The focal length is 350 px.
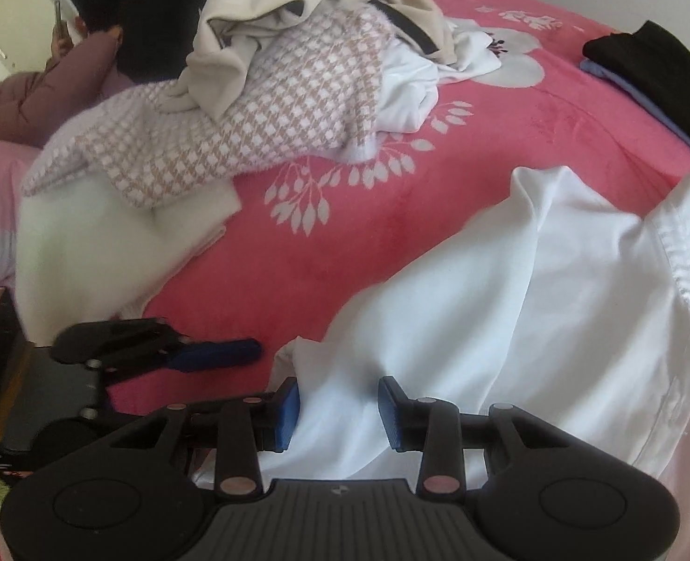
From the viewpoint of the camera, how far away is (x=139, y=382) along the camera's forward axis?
236 millimetres

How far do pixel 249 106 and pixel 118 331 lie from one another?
0.182 meters

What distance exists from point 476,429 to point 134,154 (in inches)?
11.37

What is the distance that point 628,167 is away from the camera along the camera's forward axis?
203mm

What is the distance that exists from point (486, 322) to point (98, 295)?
0.981 ft

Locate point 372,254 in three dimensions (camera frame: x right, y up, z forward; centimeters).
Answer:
(1.8, 1.7, 22.9)

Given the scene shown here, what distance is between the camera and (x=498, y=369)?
0.147m

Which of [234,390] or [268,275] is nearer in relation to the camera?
[234,390]

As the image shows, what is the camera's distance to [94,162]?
0.204 metres

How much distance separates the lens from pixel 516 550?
3.6 cm

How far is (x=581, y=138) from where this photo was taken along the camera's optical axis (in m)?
0.229

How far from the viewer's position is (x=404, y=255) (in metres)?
0.221

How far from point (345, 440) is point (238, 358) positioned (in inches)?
3.99

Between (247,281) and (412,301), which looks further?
(247,281)

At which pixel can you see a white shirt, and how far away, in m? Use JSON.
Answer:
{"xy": [530, 318], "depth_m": 0.172}

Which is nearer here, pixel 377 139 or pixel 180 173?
pixel 180 173

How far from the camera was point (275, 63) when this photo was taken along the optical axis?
229 millimetres

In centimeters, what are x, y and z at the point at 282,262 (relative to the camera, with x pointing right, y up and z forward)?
(-4.5, 1.4, 24.9)

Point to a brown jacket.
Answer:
(31, 99)
